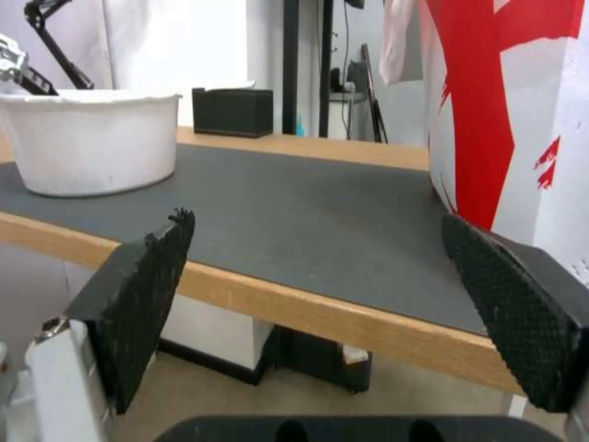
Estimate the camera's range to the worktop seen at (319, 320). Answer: Approx. 21.9 cm
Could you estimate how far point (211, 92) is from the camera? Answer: Approx. 80.3 cm
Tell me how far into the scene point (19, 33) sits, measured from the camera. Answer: Approx. 107.5 cm
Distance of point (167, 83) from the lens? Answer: Approx. 99.3 cm
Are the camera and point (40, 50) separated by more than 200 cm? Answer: No
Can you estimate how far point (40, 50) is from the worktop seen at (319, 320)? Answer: Approx. 138.6 cm
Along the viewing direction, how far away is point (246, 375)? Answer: Approx. 124.2 cm
